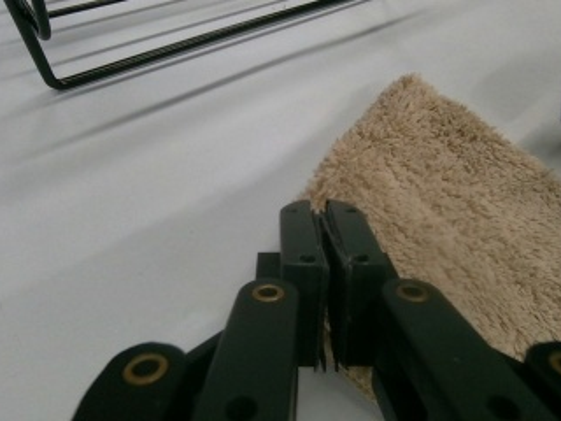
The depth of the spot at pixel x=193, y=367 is 6 cm.
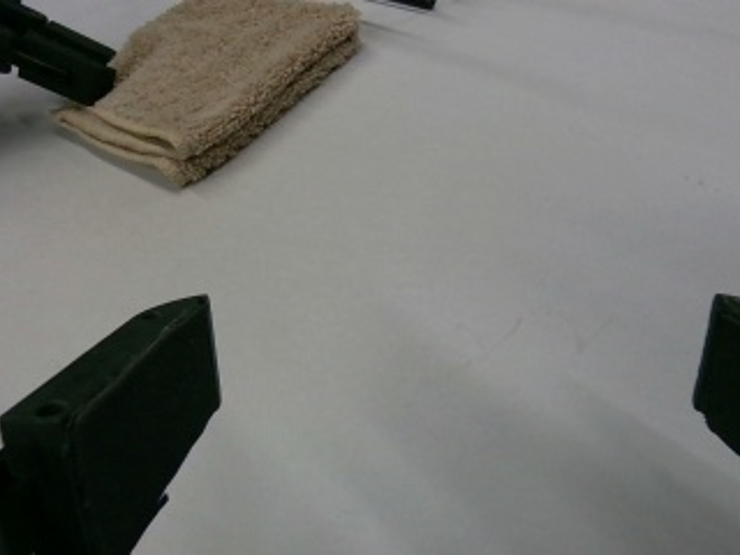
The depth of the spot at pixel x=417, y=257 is 17 cm.
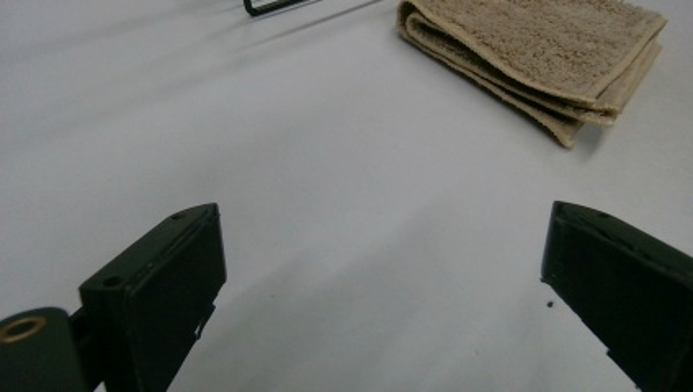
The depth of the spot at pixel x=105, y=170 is 15 cm.
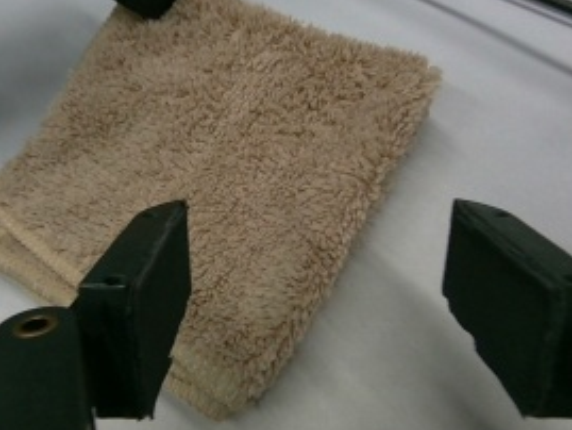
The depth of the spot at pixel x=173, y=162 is 16 cm.
